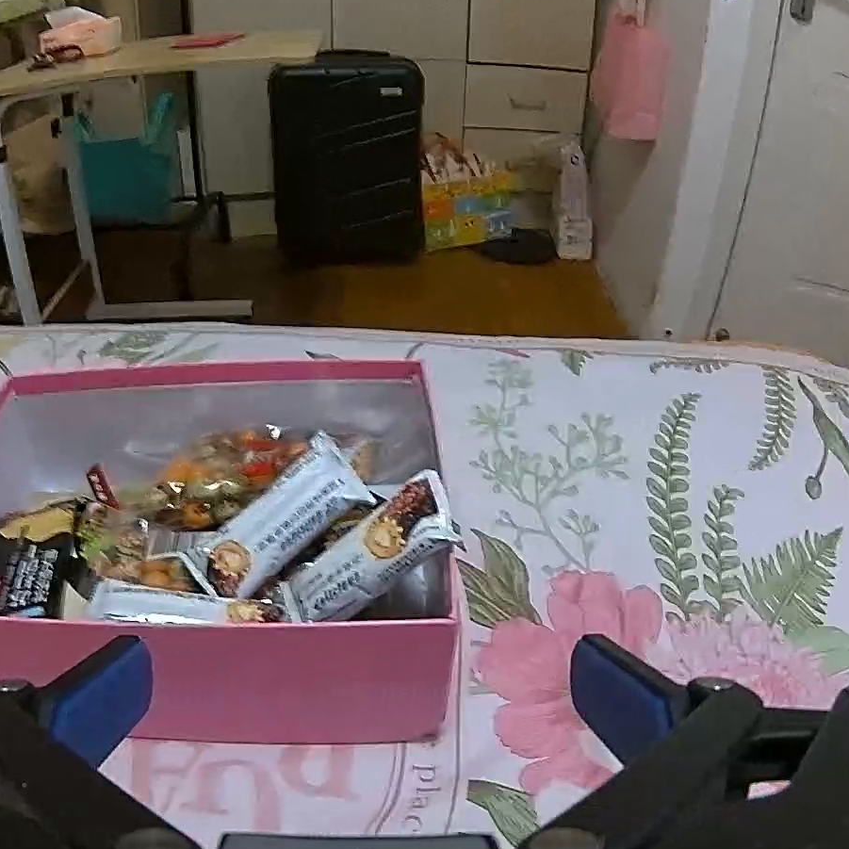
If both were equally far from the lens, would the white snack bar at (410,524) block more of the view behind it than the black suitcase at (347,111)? No.
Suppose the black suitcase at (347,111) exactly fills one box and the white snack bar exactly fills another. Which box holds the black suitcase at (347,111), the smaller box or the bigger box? The bigger box.
